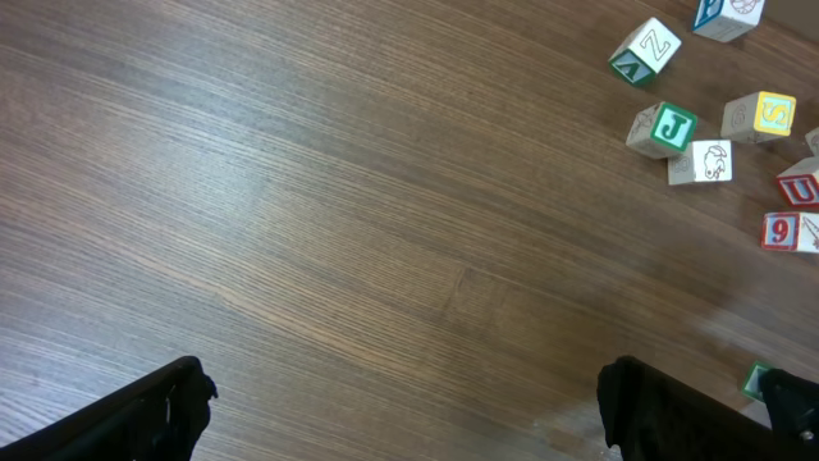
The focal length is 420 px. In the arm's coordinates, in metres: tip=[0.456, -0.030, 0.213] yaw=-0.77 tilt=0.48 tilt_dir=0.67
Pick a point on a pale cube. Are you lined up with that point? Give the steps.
Pale cube: pixel (704, 165)
Spot straight below the gripper: (387, 280)
Error right in the picture ~ 0.234 m
Error up in the picture ~ 0.089 m
Picture right, in the arm's axes = (cos(yaw), sin(yaw)) = (cos(-0.77), sin(-0.77)) = (0.718, -0.696)
Picture up, in the arm's axes = (-sin(yaw), cos(yaw)) = (0.696, 0.718)
Move = error right * picture right + error up * picture up = 0.234 * (0.718, -0.696) + 0.089 * (0.696, 0.718) = (0.230, -0.099) m
New position = tip + move = (0.456, -0.030) + (0.230, -0.099) = (0.686, -0.129) m
Length of the move = sqrt(0.230**2 + (-0.099)**2) = 0.250 m
Lined up (within 0.02 m)? 0.250 >= 0.02, so no
